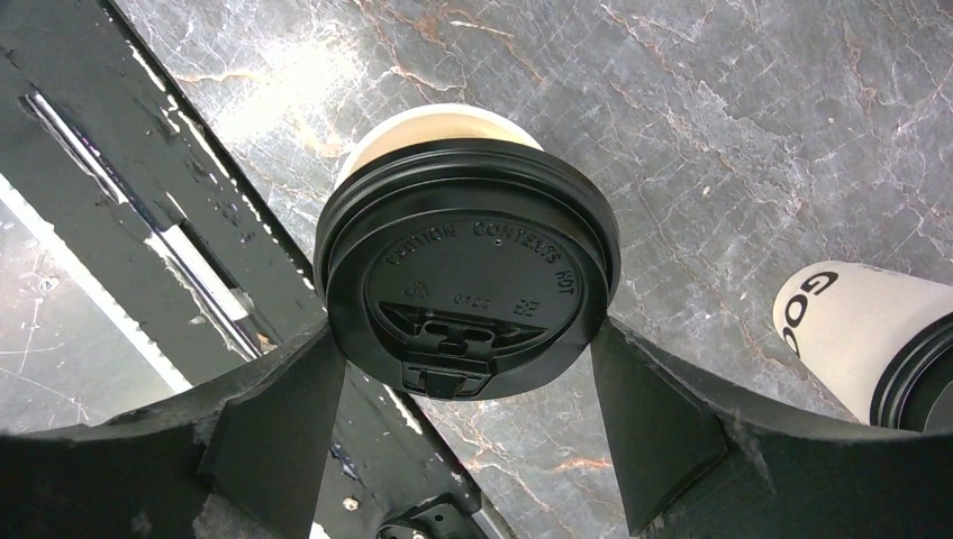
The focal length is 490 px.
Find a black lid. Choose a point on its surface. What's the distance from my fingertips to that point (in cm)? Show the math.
Where the fingertips would meet: pixel (468, 325), depth ≈ 15.0 cm
Black lid: pixel (468, 244), depth ≈ 11.5 cm
Forward = object depth - fingertip depth = 11.5 - 15.0 = -3.5 cm
Right of the fingertips ≈ 0.0 cm
Down from the fingertips ≈ -2.3 cm
Straight-line distance = sqrt(forward^2 + right^2 + down^2) = sqrt((-3.5)^2 + 0.0^2 + (-2.3)^2) = 4.2 cm
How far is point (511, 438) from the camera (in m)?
0.338
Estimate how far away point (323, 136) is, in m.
0.278
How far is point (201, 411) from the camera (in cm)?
7.7
